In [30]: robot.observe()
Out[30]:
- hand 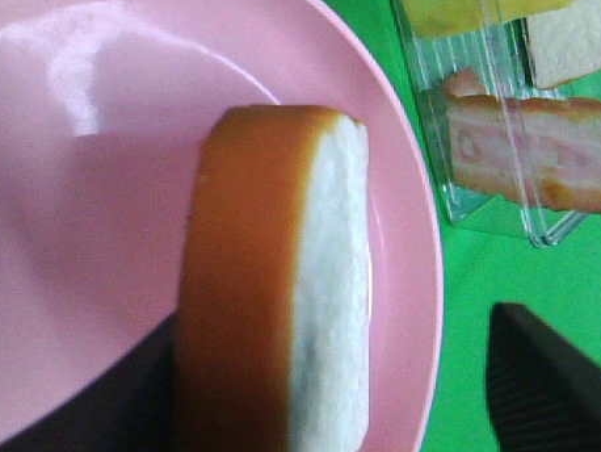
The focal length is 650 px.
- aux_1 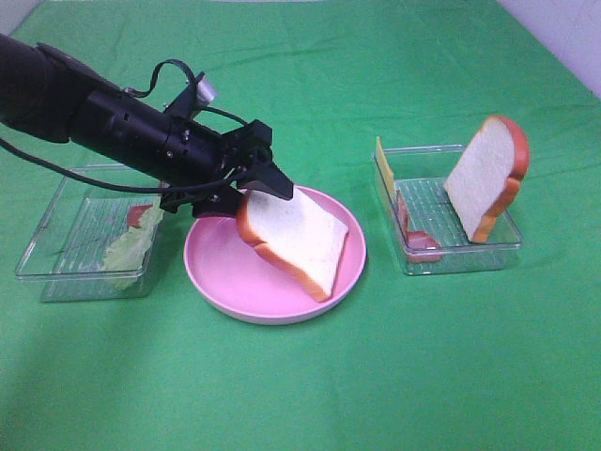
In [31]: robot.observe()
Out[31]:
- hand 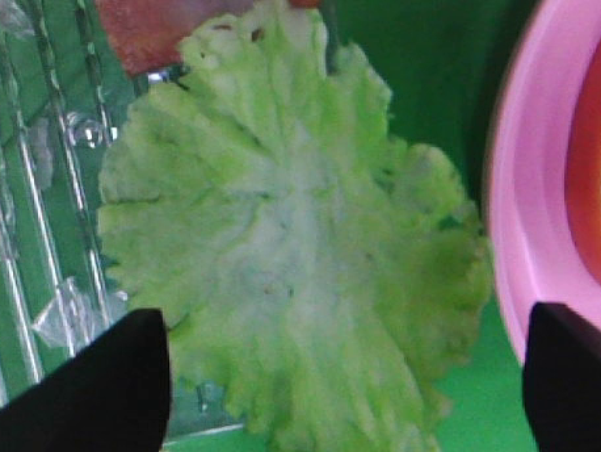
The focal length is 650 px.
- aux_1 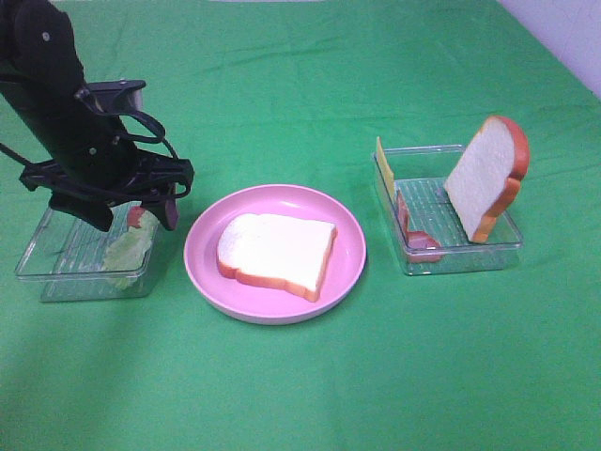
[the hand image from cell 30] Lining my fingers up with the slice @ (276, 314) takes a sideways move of 9 millimeters left.
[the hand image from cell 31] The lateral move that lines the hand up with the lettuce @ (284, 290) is 15 millimeters left.
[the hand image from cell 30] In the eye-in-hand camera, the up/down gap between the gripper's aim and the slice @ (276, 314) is 27 millimeters up.
